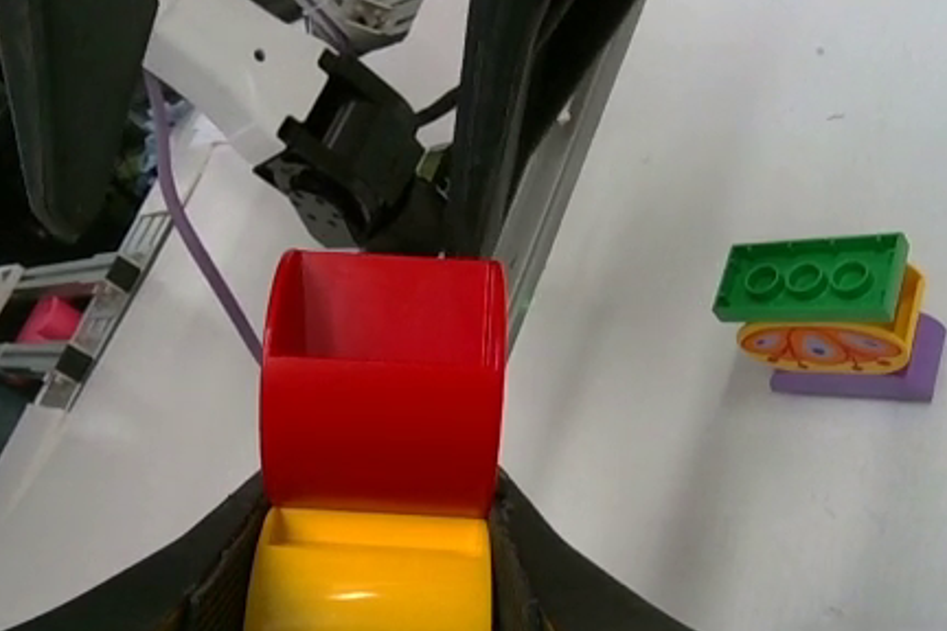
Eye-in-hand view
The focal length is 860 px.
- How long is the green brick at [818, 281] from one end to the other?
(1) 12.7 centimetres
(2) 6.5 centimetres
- 2
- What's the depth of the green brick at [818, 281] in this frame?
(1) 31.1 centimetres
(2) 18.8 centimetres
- 1
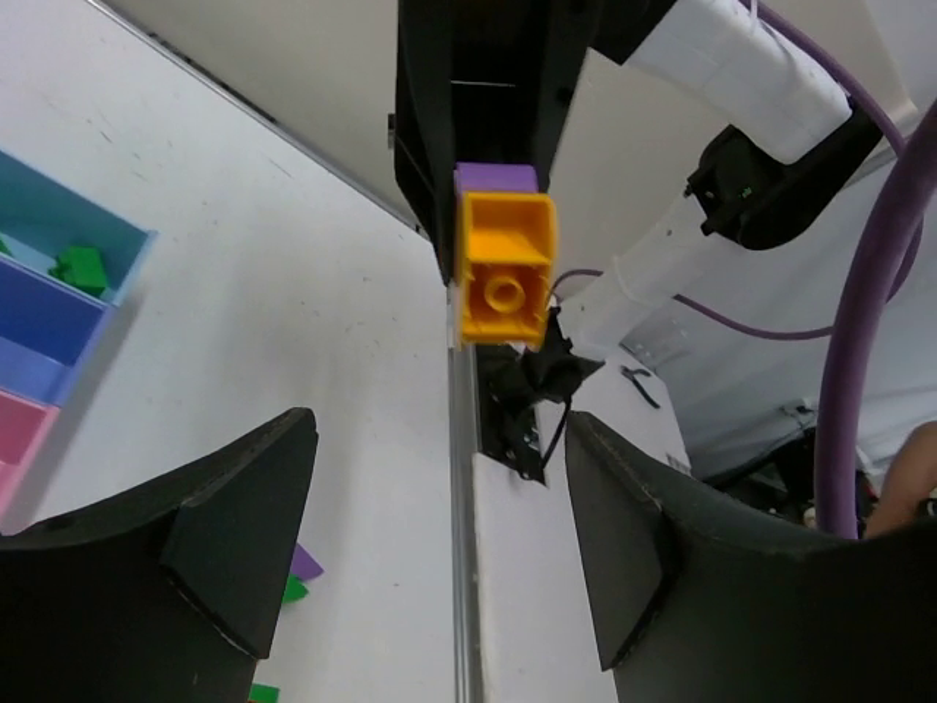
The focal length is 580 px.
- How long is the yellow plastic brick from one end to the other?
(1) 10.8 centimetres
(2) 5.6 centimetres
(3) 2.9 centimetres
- 2
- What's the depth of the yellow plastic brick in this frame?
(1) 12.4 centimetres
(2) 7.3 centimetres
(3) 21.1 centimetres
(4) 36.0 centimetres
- 3
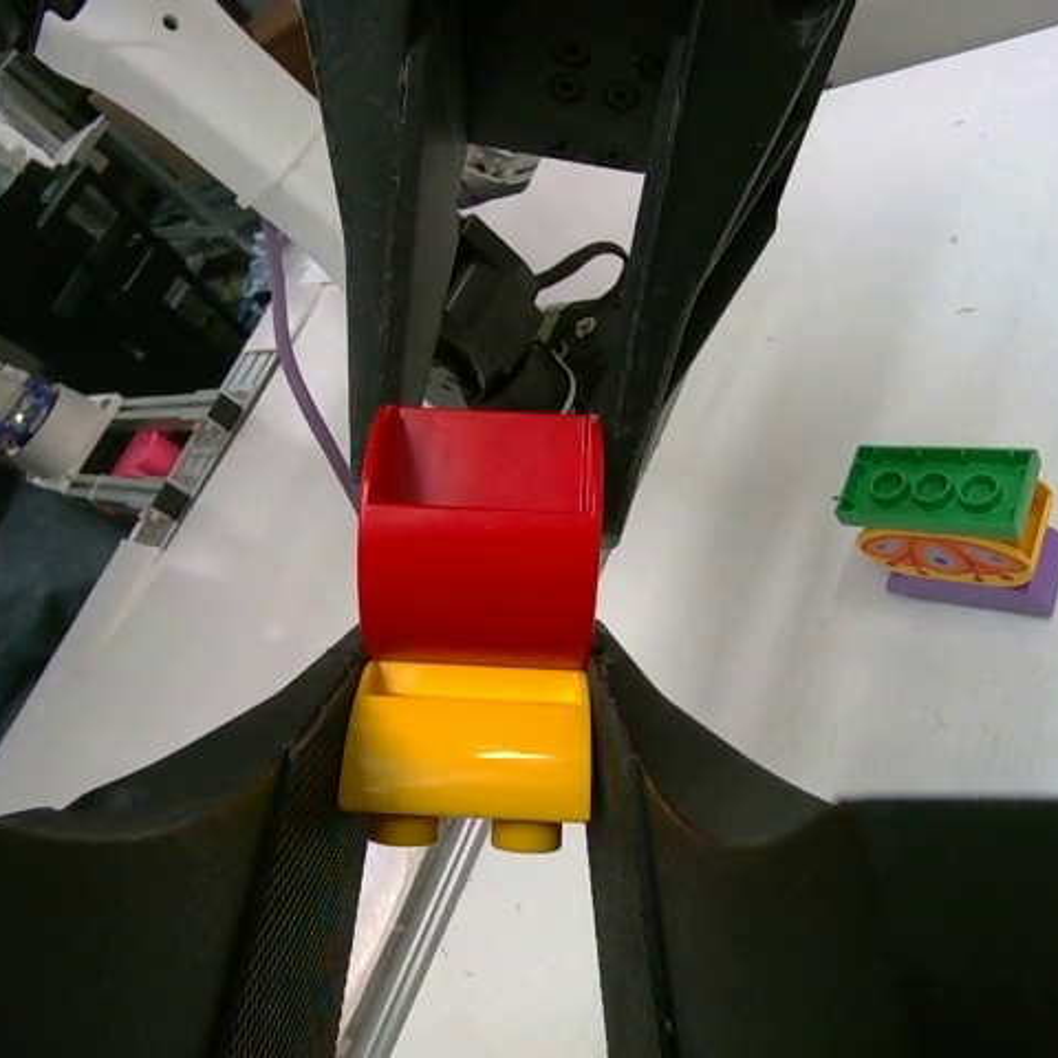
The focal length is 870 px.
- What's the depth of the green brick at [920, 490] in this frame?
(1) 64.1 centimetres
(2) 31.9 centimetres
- 2
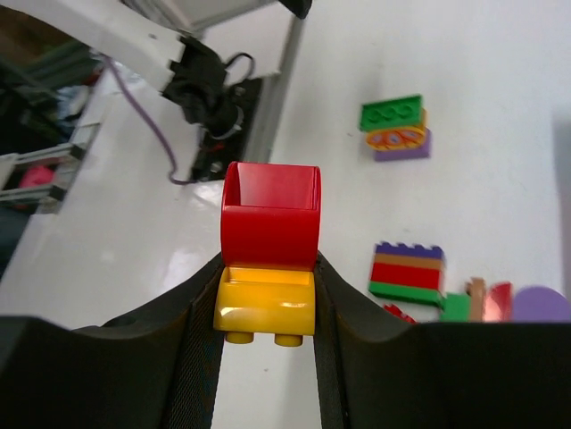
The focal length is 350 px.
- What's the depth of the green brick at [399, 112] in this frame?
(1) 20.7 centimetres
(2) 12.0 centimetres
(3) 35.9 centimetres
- 3
